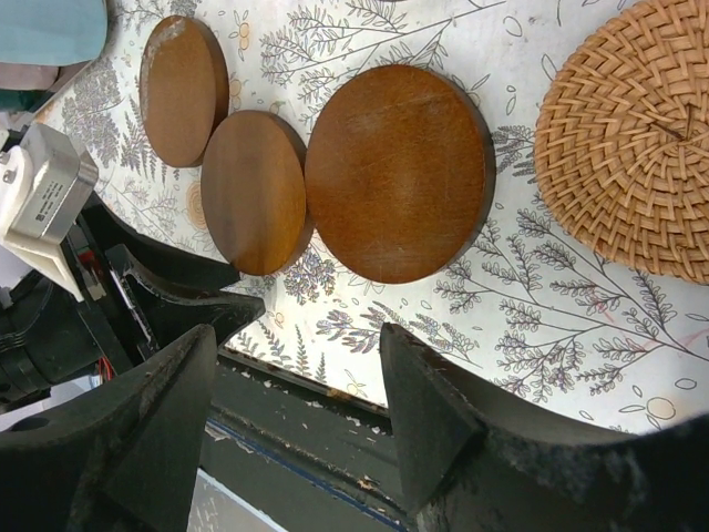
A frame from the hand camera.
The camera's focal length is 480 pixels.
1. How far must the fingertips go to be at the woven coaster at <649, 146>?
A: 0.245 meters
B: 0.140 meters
B
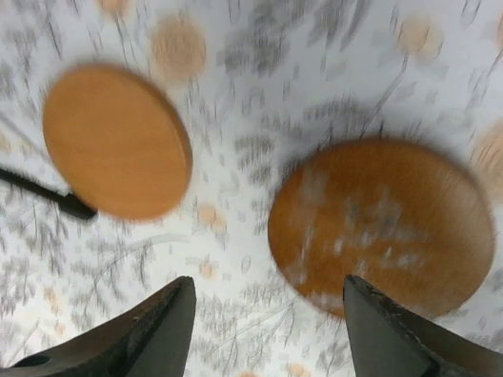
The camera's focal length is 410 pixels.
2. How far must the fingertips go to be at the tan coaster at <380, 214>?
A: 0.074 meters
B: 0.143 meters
A
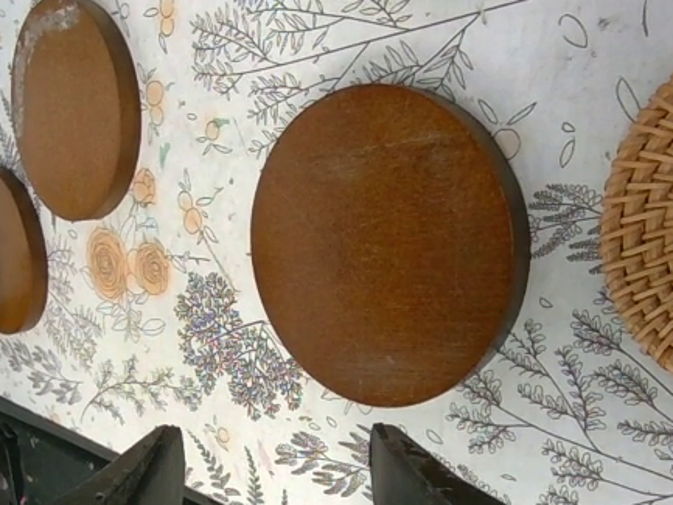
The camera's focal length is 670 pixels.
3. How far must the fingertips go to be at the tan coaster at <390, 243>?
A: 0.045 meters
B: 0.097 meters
B
